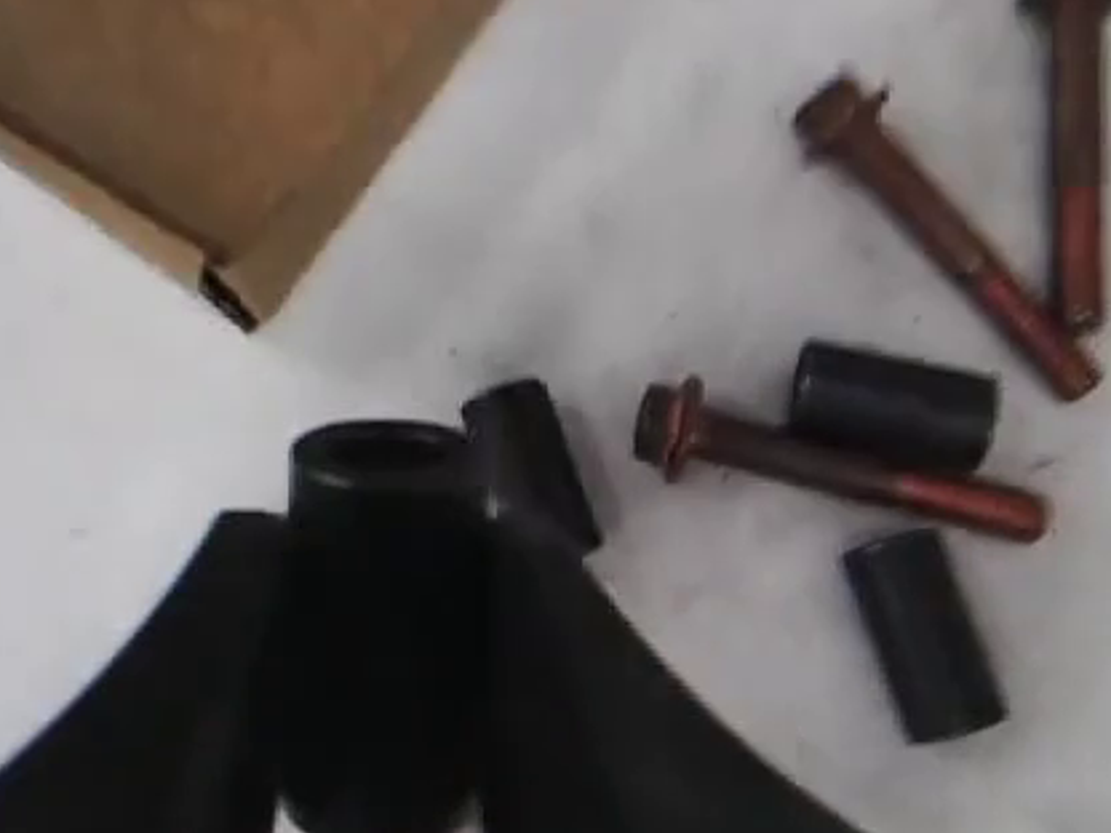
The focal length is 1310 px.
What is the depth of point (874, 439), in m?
0.24
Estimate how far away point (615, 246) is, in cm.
27.5
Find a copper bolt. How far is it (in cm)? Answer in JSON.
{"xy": [839, 126], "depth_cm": 26.1}
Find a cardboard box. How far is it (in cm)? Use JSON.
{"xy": [204, 60], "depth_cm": 30.2}
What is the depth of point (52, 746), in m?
0.08
